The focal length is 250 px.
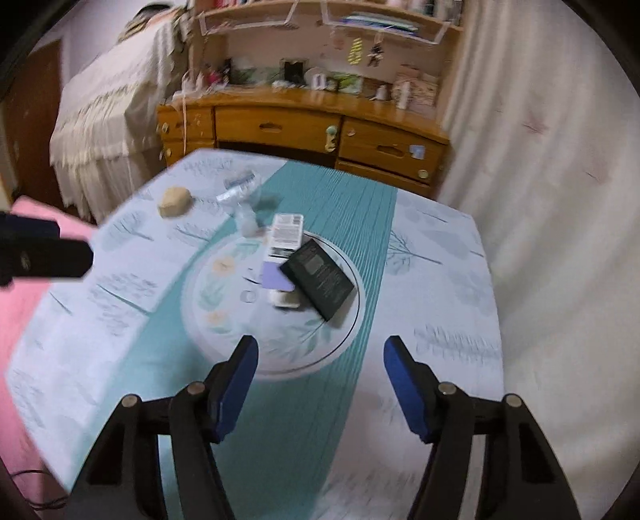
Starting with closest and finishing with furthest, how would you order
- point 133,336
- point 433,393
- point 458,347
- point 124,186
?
point 433,393, point 133,336, point 458,347, point 124,186

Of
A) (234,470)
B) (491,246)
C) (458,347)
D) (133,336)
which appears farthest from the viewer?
(491,246)

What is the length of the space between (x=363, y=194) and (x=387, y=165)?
412mm

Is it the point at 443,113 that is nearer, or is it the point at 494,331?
the point at 494,331

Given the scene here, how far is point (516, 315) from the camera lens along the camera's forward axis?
0.27 m

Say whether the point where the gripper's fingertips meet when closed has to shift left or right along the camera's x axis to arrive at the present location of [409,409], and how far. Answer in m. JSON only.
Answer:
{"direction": "right", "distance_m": 0.032}

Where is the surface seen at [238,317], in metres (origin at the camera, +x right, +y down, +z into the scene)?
(-0.086, 0.044, 0.240)

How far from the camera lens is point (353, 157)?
750mm

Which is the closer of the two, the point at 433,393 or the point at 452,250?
the point at 433,393

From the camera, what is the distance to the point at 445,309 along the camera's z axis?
0.905 ft

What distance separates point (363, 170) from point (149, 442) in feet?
2.81

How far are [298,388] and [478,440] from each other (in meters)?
0.20

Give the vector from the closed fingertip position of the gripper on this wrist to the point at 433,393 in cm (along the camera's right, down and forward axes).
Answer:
(3.8, 0.5, -5.6)

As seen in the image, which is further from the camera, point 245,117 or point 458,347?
point 245,117

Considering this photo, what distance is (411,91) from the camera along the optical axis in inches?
31.12

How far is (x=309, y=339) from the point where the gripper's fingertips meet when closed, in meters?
0.11

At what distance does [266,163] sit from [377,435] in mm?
493

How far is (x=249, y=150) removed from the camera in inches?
32.29

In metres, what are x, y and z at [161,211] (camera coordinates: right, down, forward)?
(-0.248, -0.098, 0.313)

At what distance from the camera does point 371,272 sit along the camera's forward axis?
300 mm

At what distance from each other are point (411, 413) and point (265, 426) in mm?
150

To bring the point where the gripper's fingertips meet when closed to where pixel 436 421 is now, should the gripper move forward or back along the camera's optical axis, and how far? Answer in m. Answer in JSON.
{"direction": "back", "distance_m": 0.067}

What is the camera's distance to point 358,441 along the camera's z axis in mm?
175

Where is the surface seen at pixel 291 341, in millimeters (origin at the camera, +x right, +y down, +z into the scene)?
(-29, 64, 231)

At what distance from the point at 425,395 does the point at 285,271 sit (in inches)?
6.91

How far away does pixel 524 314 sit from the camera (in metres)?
0.25

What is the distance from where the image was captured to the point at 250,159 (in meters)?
0.47
